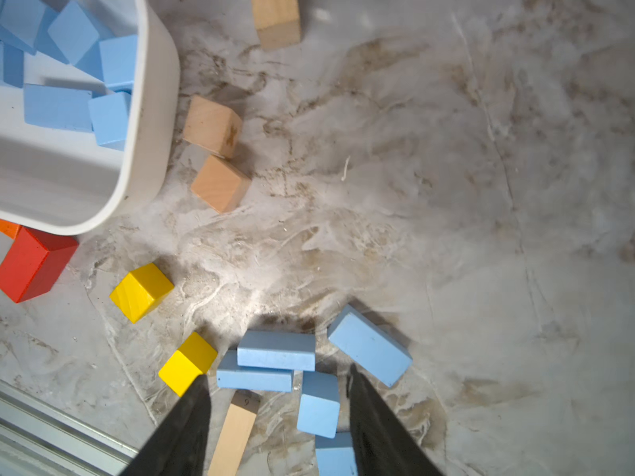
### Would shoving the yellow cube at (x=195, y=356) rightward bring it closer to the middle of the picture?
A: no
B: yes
B

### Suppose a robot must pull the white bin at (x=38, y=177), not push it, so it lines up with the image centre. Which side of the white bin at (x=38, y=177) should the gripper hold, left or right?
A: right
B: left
A

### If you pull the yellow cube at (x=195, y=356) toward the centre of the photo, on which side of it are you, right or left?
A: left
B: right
B

